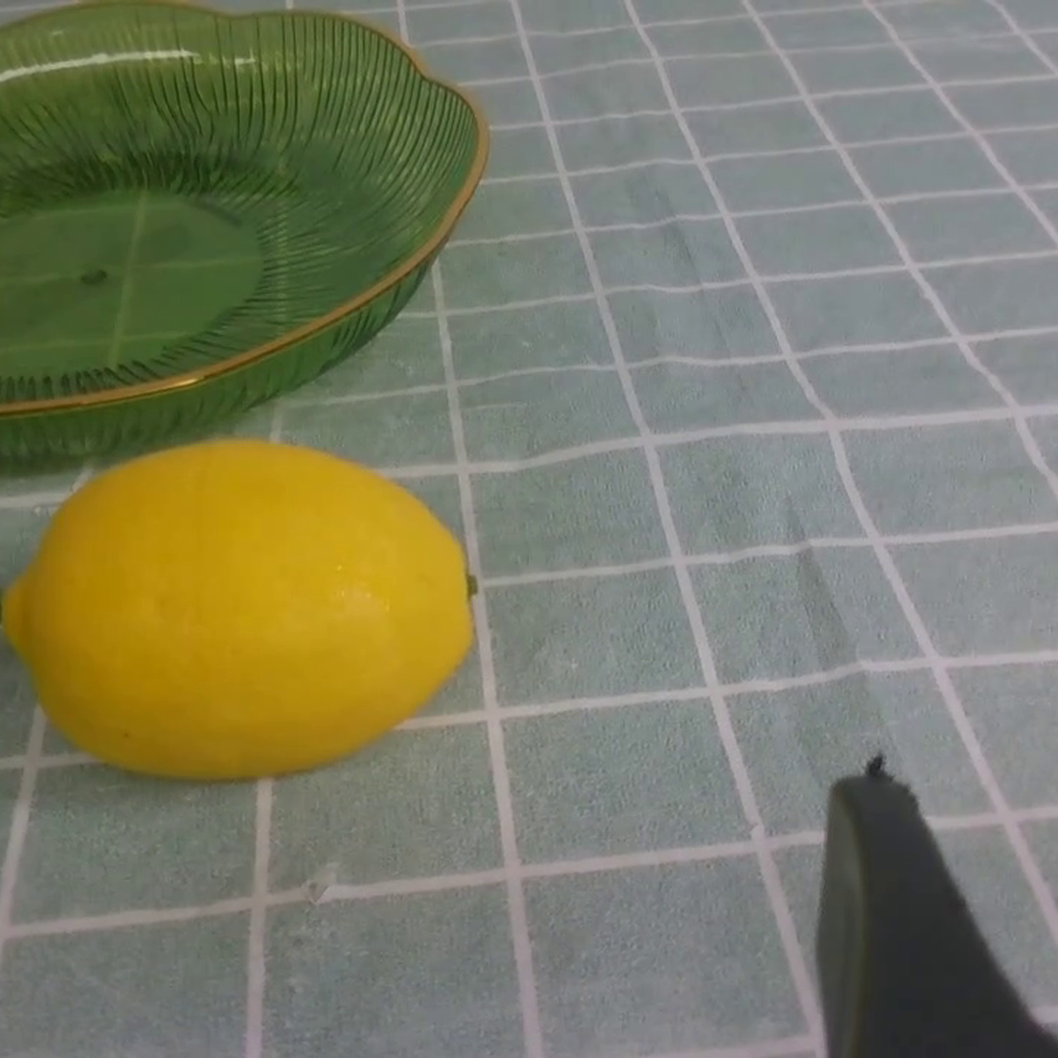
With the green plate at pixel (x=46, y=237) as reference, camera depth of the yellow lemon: closer.
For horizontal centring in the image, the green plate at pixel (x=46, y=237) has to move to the right.
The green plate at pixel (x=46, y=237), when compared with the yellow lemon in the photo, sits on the left.
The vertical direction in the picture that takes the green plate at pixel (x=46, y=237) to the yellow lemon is down.
